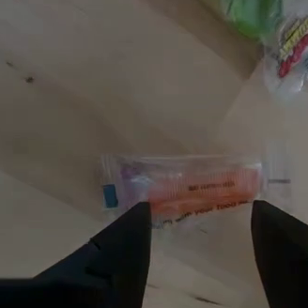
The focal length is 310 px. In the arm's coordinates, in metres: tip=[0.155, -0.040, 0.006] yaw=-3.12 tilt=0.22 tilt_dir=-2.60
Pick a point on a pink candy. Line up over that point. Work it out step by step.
Pink candy: at (186, 191)
Going straight down, the gripper lands at: (182, 193)
Offset right in the picture ≈ 0.002 m
Offset up in the picture ≈ 0.000 m
Picture right, in the arm's axes = (cos(yaw), sin(yaw)) = (cos(-3.12), sin(-3.12)) = (-1.000, -0.022)
Picture up, in the arm's axes = (-sin(yaw), cos(yaw)) = (0.022, -1.000)
Move = offset right · picture right + offset up · picture up = 0.002 · (-1.000, -0.022) + 0.000 · (0.022, -1.000) = (-0.002, 0.000) m
New position = tip + move = (0.155, -0.040) + (-0.002, 0.000) = (0.153, -0.040) m
Length of the move = √((-0.002)² + 0.000²) = 0.002 m
Lined up before the move (within 0.02 m)? 0.002 < 0.02, so yes
